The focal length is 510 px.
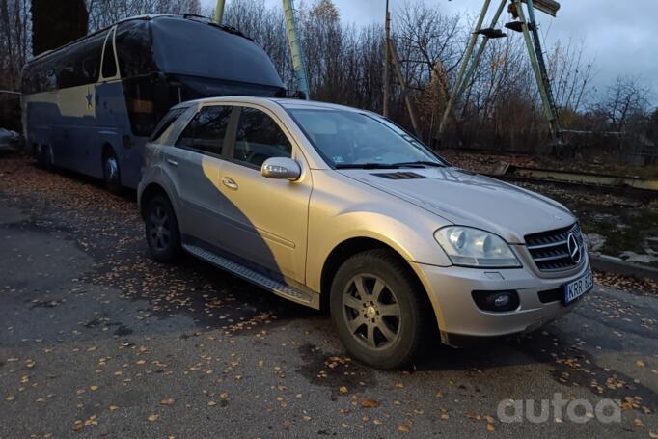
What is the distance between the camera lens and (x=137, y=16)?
8344 millimetres

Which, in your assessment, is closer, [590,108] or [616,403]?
[616,403]

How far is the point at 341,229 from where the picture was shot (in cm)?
333

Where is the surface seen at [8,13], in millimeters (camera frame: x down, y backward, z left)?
(-8829, -21859, 13718)

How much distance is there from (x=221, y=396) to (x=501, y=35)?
1890 centimetres

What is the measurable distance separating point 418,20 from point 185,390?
27288 millimetres

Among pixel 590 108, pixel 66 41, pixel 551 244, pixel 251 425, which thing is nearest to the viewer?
pixel 251 425

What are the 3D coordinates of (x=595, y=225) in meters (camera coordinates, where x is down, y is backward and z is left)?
(0.09, -7.93, -4.14)

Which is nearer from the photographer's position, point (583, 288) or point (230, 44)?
point (583, 288)

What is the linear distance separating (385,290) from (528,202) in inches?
47.4

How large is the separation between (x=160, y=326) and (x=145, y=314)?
30 cm

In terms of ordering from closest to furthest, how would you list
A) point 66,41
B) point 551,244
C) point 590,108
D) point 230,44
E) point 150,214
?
point 551,244 < point 150,214 < point 230,44 < point 66,41 < point 590,108

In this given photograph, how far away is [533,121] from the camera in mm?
21703

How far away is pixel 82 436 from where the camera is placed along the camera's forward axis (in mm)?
2492

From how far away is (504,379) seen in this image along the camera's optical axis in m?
3.25

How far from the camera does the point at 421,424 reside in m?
2.73

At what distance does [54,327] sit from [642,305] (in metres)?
5.18

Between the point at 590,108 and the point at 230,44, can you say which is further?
the point at 590,108

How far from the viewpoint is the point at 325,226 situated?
3434 millimetres

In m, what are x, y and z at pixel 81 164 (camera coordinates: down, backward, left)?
(-1.11, -10.27, 4.97)

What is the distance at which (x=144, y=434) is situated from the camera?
2.53m

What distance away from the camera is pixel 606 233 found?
24.4ft

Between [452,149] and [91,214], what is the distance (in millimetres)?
16235
